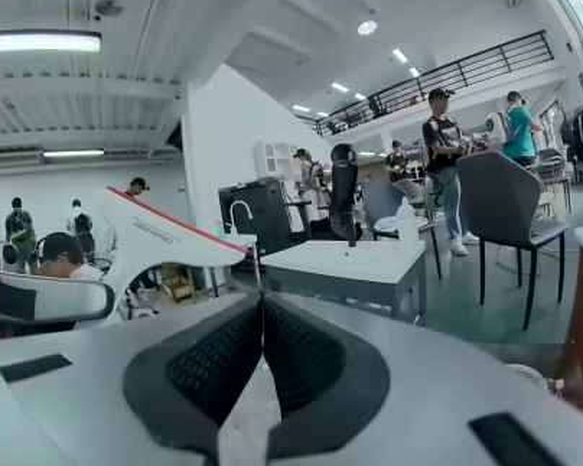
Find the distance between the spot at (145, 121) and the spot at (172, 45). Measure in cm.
204.7
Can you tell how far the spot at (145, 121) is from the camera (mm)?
3015
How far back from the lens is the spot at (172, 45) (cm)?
151.5
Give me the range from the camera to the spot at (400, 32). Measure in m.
4.006
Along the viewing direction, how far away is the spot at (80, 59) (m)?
1.177
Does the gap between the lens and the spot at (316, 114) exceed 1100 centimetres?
No.
